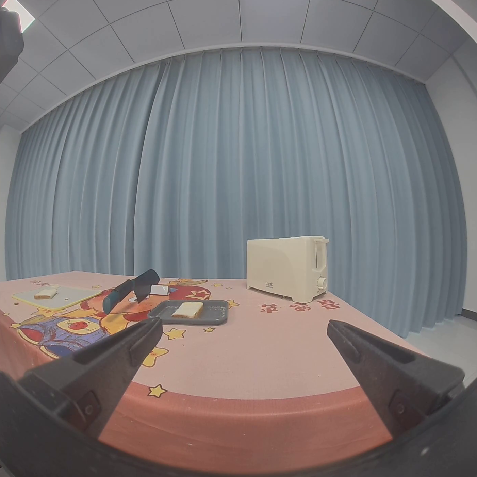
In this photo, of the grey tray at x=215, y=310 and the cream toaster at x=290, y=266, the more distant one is the cream toaster.
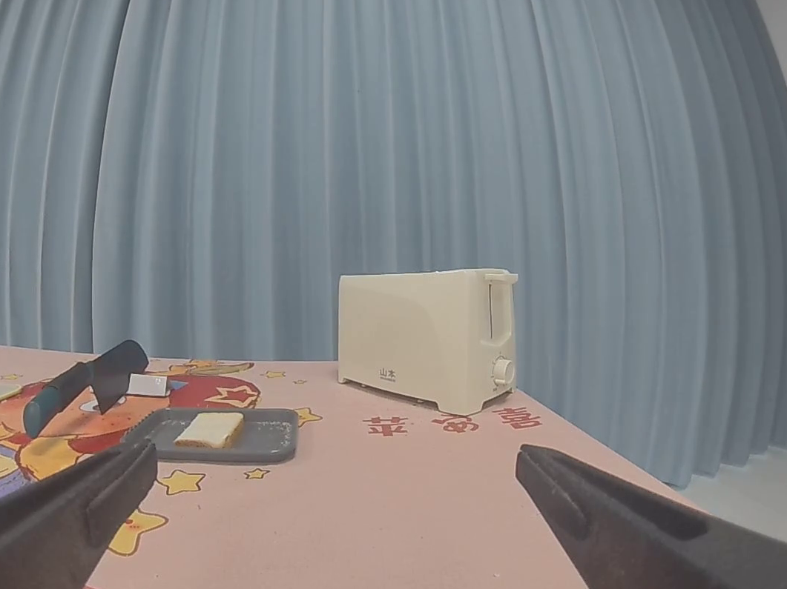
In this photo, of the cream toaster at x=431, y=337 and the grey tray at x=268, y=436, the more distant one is the cream toaster.
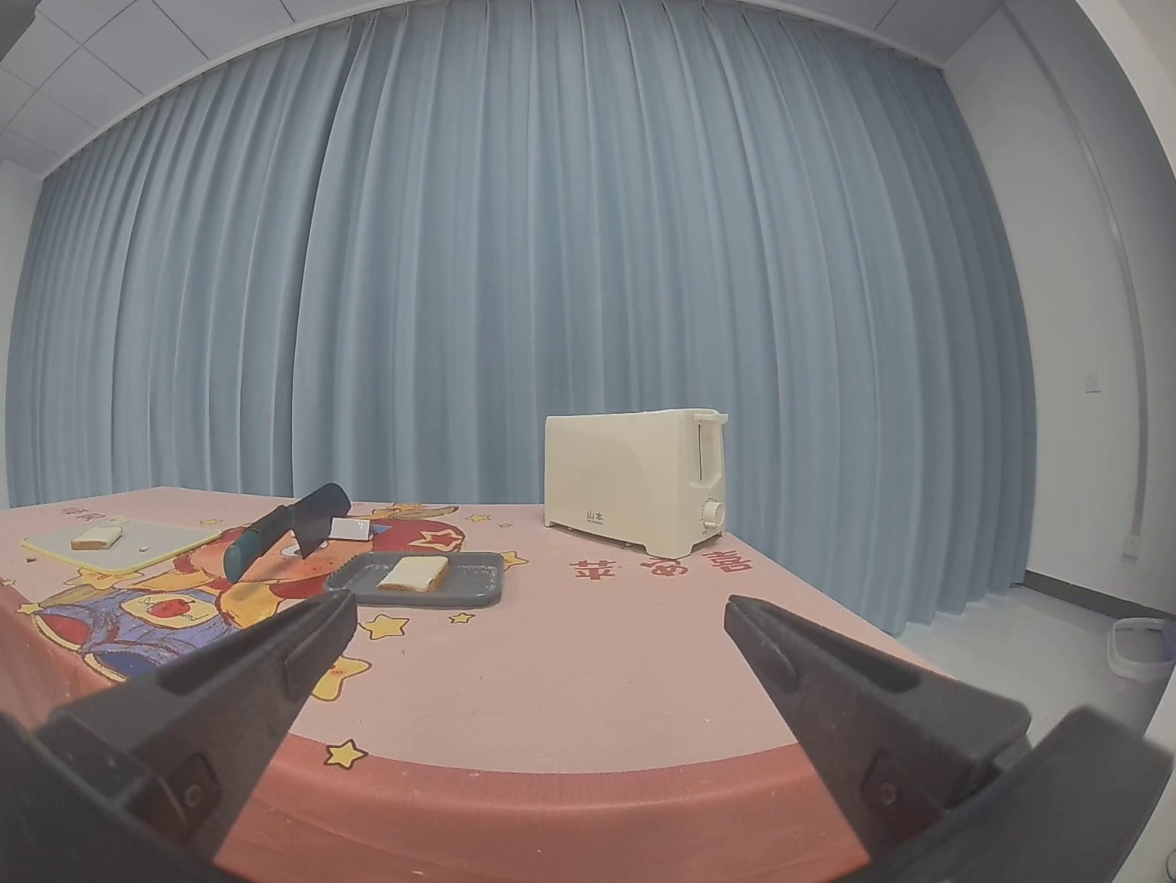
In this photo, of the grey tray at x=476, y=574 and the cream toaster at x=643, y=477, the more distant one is the cream toaster.
